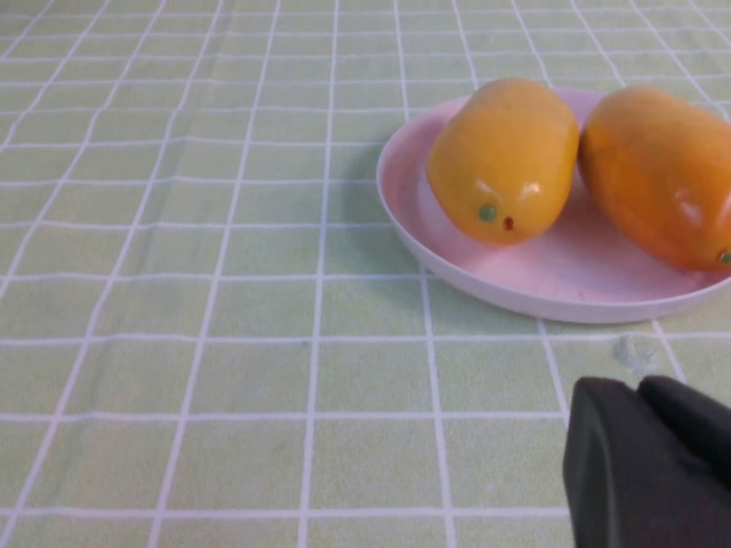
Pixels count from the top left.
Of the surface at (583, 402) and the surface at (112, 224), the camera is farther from the surface at (112, 224).
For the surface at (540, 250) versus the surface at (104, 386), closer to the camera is the surface at (104, 386).
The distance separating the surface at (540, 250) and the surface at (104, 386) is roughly 205 mm.
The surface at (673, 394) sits 103 mm from the camera.
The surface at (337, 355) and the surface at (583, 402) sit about 189 mm from each other.
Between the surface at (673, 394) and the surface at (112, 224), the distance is 312 mm.
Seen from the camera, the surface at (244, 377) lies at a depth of 280 mm.
